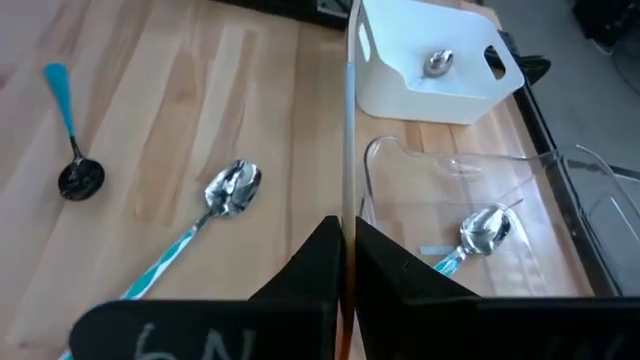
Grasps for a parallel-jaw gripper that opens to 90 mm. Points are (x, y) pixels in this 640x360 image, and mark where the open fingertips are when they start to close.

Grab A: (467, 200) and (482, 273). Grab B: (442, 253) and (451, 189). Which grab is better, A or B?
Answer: A

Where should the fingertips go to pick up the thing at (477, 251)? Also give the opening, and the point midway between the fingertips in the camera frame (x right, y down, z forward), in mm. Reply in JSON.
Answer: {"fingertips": [[452, 221], [492, 261]], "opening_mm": 57, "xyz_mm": [163, 68, 342]}

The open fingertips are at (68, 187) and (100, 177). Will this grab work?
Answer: No

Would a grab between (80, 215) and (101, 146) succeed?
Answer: Yes

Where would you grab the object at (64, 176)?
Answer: [[50, 174], [118, 183]]

